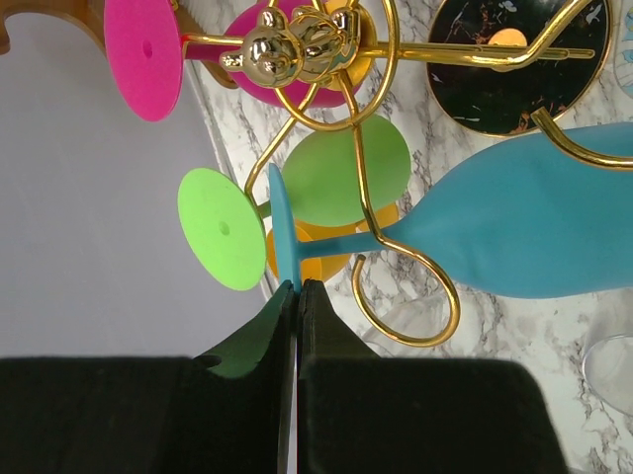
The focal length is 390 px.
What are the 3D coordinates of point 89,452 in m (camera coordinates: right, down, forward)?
(-0.018, 0.016, 0.029)

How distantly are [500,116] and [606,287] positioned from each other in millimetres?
251

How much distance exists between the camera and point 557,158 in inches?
6.25

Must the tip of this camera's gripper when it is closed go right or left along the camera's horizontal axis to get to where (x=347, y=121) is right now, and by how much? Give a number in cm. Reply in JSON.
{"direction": "right", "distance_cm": 1.9}

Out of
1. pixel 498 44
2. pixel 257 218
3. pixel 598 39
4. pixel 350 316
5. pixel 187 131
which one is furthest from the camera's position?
pixel 187 131

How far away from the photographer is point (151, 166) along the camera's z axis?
0.63 m

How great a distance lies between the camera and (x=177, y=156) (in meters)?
0.67

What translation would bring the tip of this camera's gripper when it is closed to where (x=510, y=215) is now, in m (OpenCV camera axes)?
(0.084, -0.029, 0.007)

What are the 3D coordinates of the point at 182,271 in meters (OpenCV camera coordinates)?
(-0.233, 0.049, 0.656)

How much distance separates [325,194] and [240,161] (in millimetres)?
441

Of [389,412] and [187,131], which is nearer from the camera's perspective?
[389,412]

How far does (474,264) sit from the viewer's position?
16.4 cm

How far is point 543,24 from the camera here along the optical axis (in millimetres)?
323

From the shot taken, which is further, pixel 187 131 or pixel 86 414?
pixel 187 131

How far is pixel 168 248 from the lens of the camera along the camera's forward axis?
2.105 ft

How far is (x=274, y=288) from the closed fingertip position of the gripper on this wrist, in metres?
0.61

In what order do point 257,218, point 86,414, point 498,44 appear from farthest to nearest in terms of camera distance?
point 498,44
point 257,218
point 86,414

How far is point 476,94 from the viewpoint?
0.38 metres

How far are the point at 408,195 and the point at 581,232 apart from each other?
339 millimetres

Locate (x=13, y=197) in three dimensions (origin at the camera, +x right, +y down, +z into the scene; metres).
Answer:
(-0.398, -0.059, 0.497)

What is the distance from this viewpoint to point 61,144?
0.54m

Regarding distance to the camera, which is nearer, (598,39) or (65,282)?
(598,39)

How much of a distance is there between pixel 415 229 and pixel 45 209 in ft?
1.79

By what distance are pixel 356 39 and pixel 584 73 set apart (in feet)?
0.91

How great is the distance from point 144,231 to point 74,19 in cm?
29.7

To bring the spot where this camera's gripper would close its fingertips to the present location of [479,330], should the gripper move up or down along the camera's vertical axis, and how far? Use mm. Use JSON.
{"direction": "down", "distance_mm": 94}

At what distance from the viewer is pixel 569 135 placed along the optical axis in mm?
170
